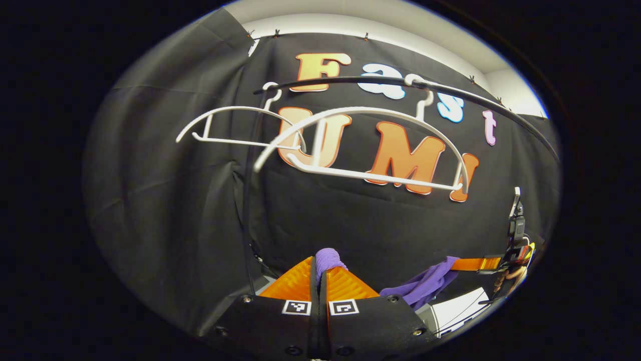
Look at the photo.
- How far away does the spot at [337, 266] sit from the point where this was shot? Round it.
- 12 cm.
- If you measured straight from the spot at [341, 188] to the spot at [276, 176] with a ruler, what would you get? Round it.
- 33 cm.
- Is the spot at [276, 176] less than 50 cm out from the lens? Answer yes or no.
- No.
